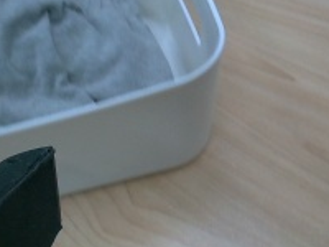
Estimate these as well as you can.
Prompt: please estimate depth for the point at column 232, row 209
In millimeters, please.
Response: 227

Prompt: please estimate depth for the point at column 201, row 194
In millimeters, please.
Response: 235

Prompt: please estimate depth for the point at column 21, row 244
In millimeters, please.
Response: 74

Prompt: please estimate depth for the point at column 244, row 125
In millimeters, please.
Response: 266

